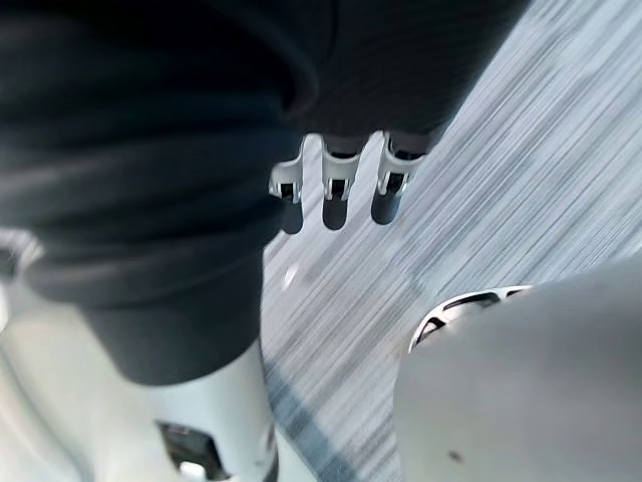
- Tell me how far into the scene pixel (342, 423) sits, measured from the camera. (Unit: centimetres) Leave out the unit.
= 56.7
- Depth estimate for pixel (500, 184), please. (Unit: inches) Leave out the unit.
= 21.5
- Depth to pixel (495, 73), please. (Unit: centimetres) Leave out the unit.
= 58.7
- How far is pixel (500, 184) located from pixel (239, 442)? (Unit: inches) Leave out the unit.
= 24.2
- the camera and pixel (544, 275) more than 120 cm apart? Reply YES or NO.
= NO.
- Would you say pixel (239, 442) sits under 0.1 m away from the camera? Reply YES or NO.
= YES.
